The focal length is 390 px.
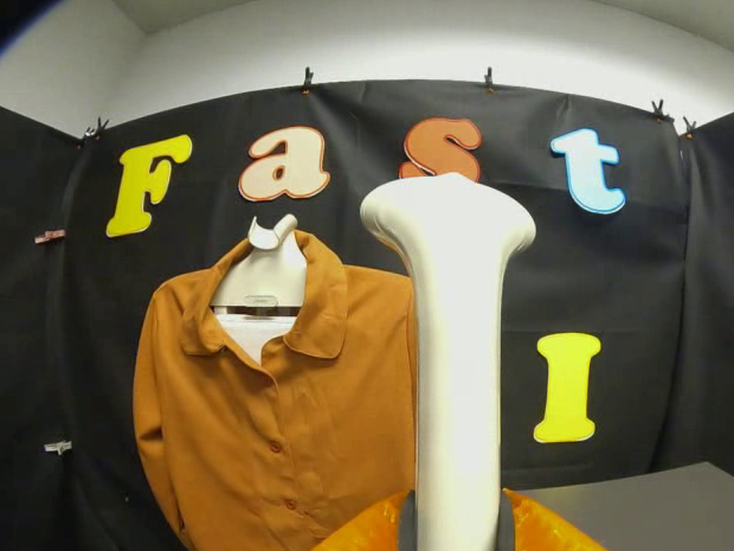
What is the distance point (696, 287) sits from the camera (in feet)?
2.534

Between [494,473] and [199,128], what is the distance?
1.232 meters

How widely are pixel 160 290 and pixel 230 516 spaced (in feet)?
1.255

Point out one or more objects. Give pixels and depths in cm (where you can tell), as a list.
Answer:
- garment steamer (454, 357): 12.0 cm
- flat grey tabletop (690, 519): 27.5 cm
- white hanger (264, 269)
- rust-brown buttoned shirt (274, 418): 45.0 cm

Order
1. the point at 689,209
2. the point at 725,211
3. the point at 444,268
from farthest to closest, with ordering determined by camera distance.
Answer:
1. the point at 689,209
2. the point at 725,211
3. the point at 444,268

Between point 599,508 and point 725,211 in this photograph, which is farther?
point 725,211

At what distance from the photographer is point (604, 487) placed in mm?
445

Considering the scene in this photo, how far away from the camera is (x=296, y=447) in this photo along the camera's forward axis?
43.8cm

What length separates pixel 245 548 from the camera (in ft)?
1.355

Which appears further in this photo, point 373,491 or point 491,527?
point 373,491

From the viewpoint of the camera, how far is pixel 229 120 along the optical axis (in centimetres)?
101.9

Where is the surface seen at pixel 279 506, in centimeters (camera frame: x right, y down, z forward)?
(-13.8, 34.0, 42.4)

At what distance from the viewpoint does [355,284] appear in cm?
48.7

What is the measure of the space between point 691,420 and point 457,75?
4.307 feet

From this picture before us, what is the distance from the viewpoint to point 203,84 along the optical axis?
1083mm

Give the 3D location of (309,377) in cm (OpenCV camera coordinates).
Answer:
(-7.4, 13.9, 45.7)

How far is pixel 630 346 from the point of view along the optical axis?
0.794 metres

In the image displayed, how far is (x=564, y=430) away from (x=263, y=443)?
733 millimetres
